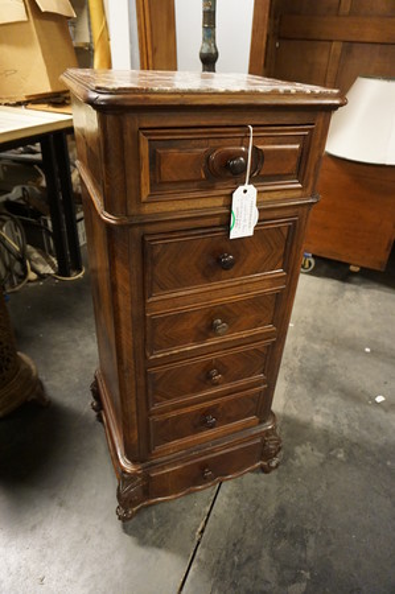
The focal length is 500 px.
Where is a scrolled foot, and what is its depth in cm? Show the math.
Position in the image: (97, 400)
Endpoints: (94, 379), (101, 421)
Span in pixels = sqrt((101 - 94)**2 + (421 - 379)**2) = 43 px
Real span ~ 10.7 cm
Depth = focal length * real span / span in pixels = 500 * 10.7 / 43 = 124.4 cm
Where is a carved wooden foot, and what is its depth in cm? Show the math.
Position in the image: (271, 450)
Endpoints: (267, 471), (275, 425)
Span in pixels = sqrt((275 - 267)**2 + (471 - 425)**2) = 47 px
Real span ~ 10.5 cm
Depth = focal length * real span / span in pixels = 500 * 10.5 / 47 = 111.7 cm
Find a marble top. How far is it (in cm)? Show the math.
Position in the image: (188, 82)
Endpoints: (66, 74), (336, 90)
Span in pixels = sqrt((336 - 66)**2 + (90 - 74)**2) = 270 px
Real span ~ 39.1 cm
Depth = focal length * real span / span in pixels = 500 * 39.1 / 270 = 72.4 cm
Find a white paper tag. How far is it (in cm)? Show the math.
Position in the image: (243, 211)
Endpoints: (239, 236), (249, 184)
Span in pixels = sqrt((249 - 239)**2 + (236 - 184)**2) = 53 px
Real span ~ 8.0 cm
Depth = focal length * real span / span in pixels = 500 * 8.0 / 53 = 75.5 cm
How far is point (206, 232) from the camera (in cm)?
75.9
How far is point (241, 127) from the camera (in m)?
0.691
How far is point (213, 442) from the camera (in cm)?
103.8
